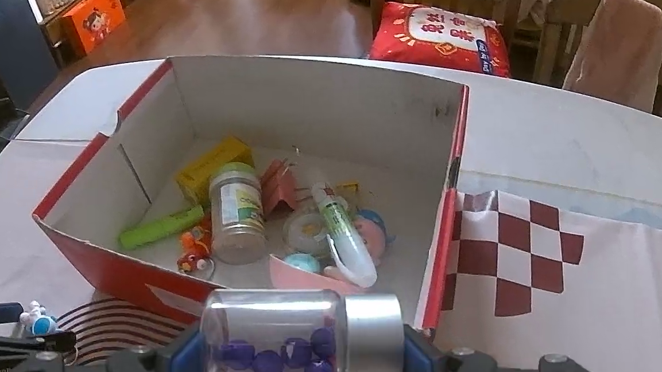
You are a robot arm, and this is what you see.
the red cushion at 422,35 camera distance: 36.2 inches.
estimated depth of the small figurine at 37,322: 12.3 inches.
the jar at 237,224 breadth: 1.6 inches.
